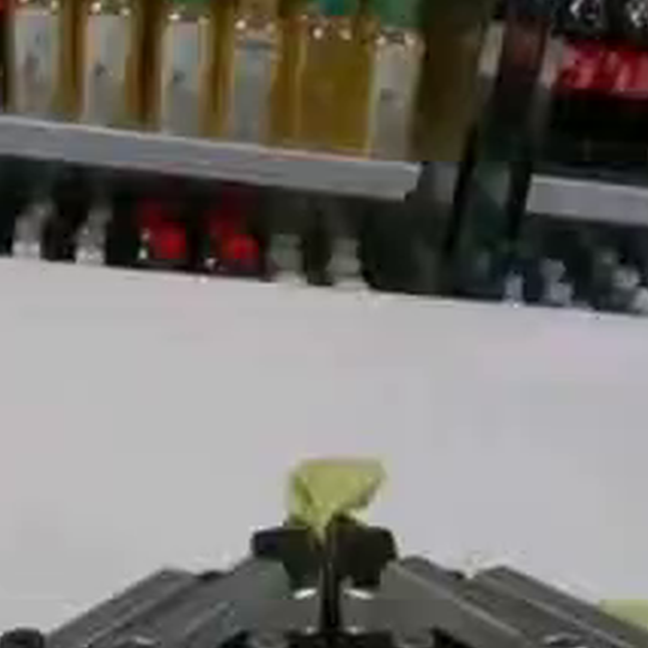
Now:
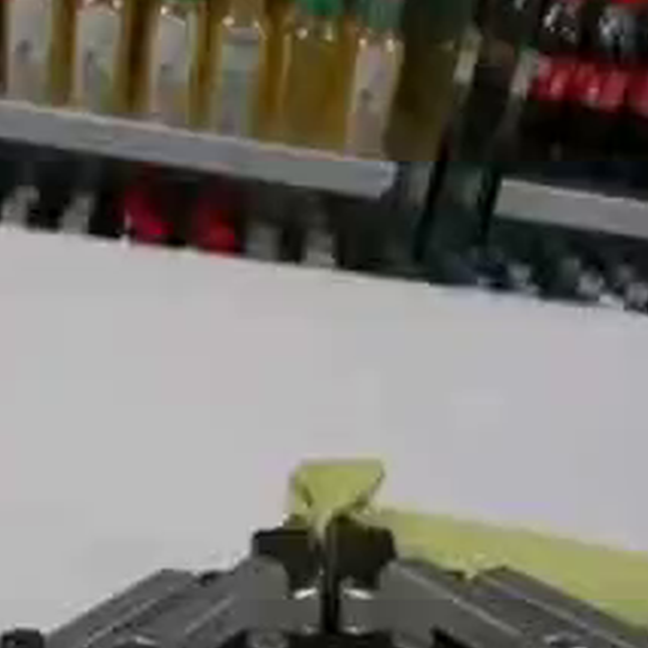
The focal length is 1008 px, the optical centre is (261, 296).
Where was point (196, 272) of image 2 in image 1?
[204, 294]
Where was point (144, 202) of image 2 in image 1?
[161, 214]
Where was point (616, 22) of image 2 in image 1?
[644, 7]
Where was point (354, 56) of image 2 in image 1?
[372, 55]
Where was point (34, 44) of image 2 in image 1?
[41, 58]
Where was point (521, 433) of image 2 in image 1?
[574, 466]
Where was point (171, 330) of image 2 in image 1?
[190, 366]
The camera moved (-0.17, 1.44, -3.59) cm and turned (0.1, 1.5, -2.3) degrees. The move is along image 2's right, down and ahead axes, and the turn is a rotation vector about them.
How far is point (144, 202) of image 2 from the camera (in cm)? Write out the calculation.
Same point in image 1: (161, 214)
Lens distortion: small
Without the rotation = (161, 214) rotated by (-0.1, -1.5, 2.3) degrees = (138, 211)
Disparity in y = 211 − 202 = 9 px, too small to triangulate
Depth by eye ≈ 116.4 cm
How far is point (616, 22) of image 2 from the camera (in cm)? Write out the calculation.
Same point in image 1: (644, 7)
Lens distortion: small
Without the rotation = (644, 7) rotated by (-0.1, -1.5, 2.3) degrees = (625, 27)
Disparity in x = 625 − 616 = 9 px, too small to triangulate
Depth by eye ≈ 109.4 cm
